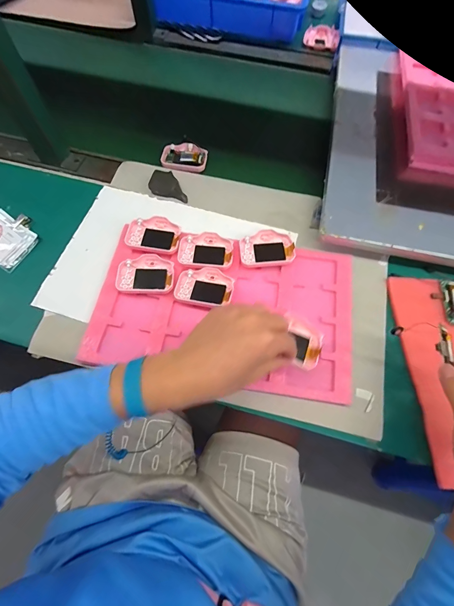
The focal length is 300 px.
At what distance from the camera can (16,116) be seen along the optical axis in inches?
19.77

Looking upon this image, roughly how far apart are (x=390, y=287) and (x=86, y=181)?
0.554 metres

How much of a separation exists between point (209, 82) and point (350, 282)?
2.261 feet

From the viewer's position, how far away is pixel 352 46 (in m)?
0.681

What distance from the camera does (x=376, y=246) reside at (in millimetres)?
455

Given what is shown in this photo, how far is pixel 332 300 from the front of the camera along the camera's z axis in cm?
45.4

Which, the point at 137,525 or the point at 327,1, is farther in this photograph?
the point at 327,1

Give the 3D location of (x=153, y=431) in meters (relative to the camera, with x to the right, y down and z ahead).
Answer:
(-0.124, 0.216, 0.512)

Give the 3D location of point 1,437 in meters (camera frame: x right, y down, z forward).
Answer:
(-0.231, 0.138, 0.311)

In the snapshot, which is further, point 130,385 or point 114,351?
point 114,351

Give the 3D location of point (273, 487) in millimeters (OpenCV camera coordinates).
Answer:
(74, 293, 482)

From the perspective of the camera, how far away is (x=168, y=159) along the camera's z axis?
0.582 meters

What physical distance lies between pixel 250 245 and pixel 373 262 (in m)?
0.197

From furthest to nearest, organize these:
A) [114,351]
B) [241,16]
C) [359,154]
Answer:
[241,16]
[359,154]
[114,351]

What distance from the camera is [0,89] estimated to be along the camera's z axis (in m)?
0.454

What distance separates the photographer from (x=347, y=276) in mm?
468

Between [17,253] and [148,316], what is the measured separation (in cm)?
24.9

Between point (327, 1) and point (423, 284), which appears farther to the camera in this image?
point (327, 1)

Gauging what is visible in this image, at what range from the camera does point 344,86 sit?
610 mm

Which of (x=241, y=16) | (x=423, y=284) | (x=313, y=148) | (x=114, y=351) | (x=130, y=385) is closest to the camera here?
(x=130, y=385)

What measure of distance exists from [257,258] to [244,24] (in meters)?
0.659

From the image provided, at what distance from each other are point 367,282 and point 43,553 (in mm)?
614

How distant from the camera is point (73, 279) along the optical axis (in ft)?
1.642
